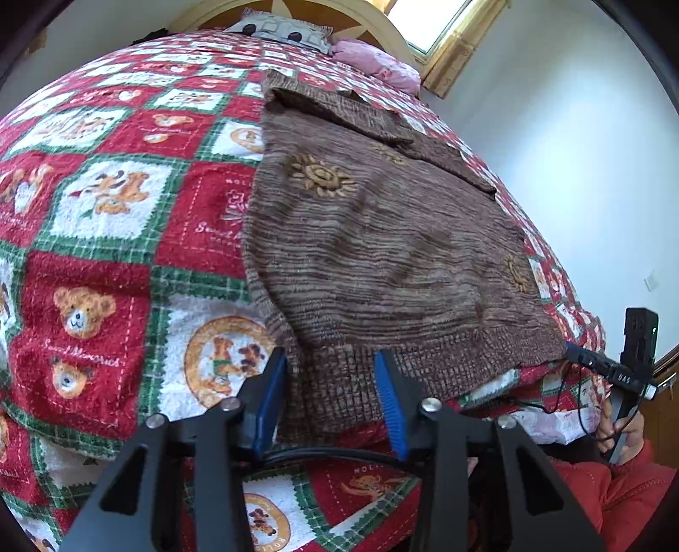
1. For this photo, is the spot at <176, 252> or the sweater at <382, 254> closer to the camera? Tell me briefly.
It's the spot at <176, 252>.
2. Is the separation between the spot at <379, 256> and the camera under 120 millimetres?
no
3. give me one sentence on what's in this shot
A brown knit sweater with flower decorations is laid out on a bed with a red, white and green teddy bear patterned cover, with black and blue gripper jaws in front and a person's hand holding a device at the right.
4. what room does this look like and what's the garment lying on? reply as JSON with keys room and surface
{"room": "bedroom", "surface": "bed"}
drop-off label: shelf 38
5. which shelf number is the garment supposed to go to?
shelf 38
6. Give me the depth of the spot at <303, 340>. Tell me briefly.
Somewhere near 119 millimetres.
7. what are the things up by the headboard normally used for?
resting your head on
